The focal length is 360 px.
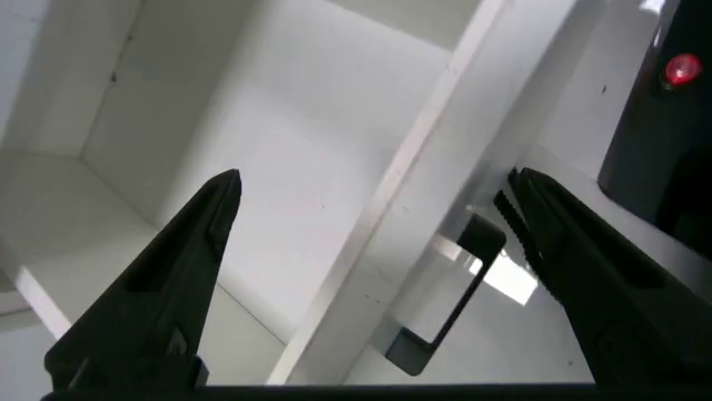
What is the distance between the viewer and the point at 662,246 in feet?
1.119

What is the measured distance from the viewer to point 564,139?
1.181 ft

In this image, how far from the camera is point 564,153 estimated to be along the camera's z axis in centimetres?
35.8
